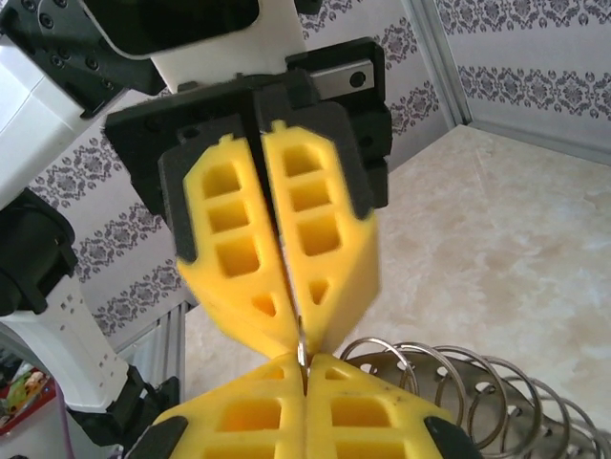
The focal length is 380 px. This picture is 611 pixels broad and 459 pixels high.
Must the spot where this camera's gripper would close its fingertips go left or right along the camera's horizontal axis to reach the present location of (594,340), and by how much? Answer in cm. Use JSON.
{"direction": "right", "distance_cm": 27.8}

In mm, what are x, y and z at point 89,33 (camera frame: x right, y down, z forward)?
(-102, -94, 174)

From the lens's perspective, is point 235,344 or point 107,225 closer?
point 235,344

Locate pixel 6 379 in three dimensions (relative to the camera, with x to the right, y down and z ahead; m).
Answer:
(-0.853, 0.414, 1.058)

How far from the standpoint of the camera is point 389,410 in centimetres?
6.8

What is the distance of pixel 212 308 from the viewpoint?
99 mm

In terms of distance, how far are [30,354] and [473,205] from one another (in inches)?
24.25

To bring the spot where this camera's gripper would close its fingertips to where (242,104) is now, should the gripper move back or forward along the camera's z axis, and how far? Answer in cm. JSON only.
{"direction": "forward", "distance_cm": 3.2}

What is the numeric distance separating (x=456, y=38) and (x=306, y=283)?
762 mm

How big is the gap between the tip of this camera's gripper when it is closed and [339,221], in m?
0.040

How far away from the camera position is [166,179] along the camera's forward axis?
10.9 cm

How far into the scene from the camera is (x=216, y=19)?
0.360ft

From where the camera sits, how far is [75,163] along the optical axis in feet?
2.186

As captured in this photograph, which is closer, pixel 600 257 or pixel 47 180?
pixel 600 257

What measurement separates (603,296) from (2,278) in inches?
22.19

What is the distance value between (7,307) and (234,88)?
0.320 m

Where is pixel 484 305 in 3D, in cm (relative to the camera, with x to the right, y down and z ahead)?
(21.4, 8.6, 44.7)

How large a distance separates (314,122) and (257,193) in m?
0.028

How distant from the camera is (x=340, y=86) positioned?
139 millimetres

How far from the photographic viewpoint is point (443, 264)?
529 mm

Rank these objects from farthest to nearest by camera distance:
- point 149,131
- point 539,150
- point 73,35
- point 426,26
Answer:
point 426,26 > point 539,150 > point 73,35 > point 149,131

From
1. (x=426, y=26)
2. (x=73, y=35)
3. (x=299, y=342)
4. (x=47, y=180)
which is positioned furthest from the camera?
(x=426, y=26)

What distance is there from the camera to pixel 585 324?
37.3 centimetres

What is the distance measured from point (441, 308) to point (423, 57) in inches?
21.01

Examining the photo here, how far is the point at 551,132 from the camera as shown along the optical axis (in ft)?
2.028

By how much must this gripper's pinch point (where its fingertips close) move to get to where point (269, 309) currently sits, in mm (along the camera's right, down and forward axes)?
(-10, -16, 2)

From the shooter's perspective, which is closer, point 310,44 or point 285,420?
point 285,420
